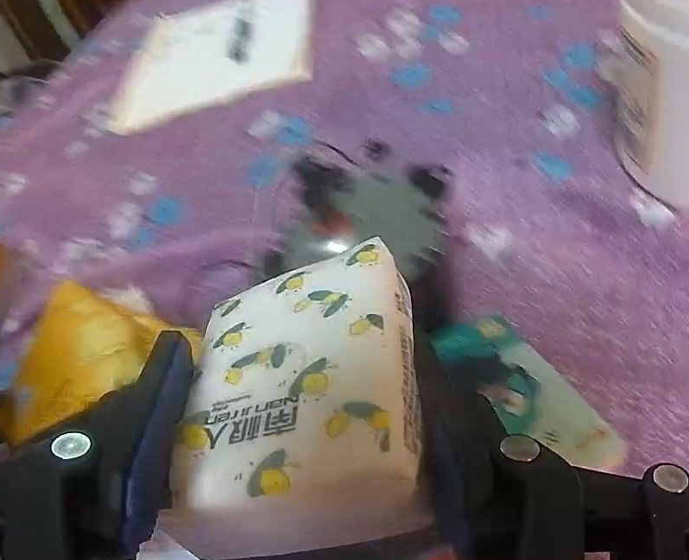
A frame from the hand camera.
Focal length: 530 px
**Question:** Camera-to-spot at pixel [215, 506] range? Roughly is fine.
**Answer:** The depth is 9 cm.

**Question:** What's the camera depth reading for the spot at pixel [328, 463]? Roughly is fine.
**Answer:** The depth is 9 cm.

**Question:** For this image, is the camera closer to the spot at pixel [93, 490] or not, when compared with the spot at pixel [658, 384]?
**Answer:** Yes.

